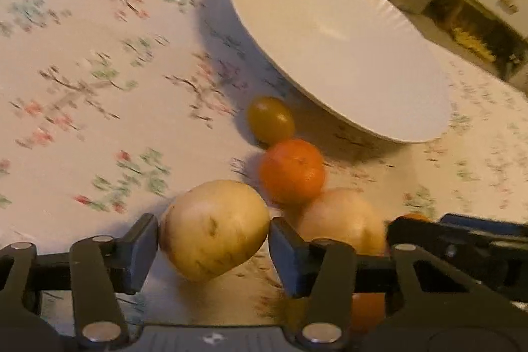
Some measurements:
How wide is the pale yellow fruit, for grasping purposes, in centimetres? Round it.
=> 4 cm
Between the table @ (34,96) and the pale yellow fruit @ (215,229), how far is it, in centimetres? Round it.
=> 14 cm
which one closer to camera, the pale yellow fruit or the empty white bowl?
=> the pale yellow fruit
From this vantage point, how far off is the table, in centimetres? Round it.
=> 21 cm
